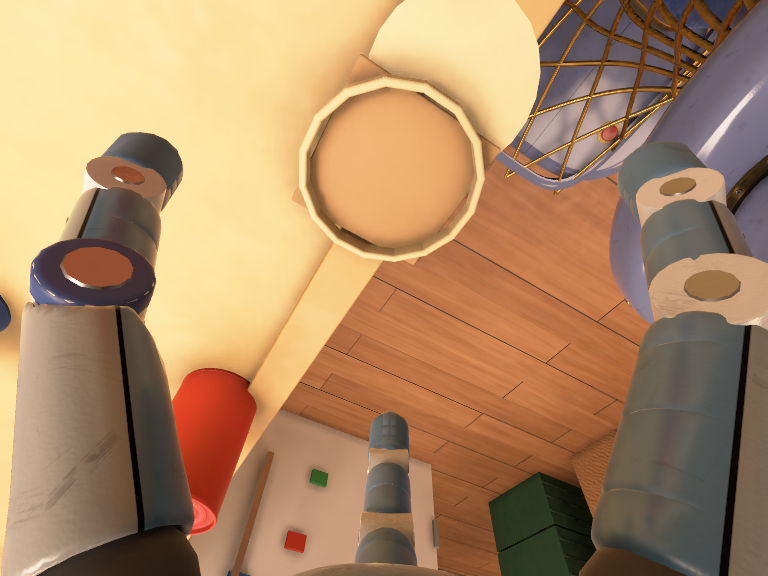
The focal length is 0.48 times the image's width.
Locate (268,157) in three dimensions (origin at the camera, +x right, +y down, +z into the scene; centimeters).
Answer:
(-7.8, -8.8, 25.8)

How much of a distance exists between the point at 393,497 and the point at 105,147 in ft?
0.930

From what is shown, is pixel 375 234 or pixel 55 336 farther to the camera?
pixel 375 234

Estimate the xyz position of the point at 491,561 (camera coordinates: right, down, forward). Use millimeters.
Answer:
(820, 2086, 2912)

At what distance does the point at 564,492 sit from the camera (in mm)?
2142

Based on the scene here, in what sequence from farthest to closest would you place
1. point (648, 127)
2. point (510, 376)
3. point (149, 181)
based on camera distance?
point (510, 376) → point (648, 127) → point (149, 181)

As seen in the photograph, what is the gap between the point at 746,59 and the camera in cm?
30.3

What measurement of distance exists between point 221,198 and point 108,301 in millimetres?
234

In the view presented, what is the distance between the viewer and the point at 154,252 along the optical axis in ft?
0.276

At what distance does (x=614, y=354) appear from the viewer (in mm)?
1608

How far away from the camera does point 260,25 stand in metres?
0.215

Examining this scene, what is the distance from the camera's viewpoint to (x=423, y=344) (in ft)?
5.300

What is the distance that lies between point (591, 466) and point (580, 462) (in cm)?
6.7

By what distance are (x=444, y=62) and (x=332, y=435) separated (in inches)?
77.72

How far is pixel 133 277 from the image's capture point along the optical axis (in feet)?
0.230

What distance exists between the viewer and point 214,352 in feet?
1.215

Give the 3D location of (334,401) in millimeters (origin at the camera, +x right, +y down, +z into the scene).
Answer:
(-241, 553, 1859)

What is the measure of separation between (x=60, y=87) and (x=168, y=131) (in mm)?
65

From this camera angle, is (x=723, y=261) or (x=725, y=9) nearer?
(x=723, y=261)

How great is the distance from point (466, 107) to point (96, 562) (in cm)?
24.3

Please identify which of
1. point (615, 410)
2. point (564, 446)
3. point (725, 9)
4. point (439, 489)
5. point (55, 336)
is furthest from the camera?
point (439, 489)

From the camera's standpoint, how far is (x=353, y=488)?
5.940 feet
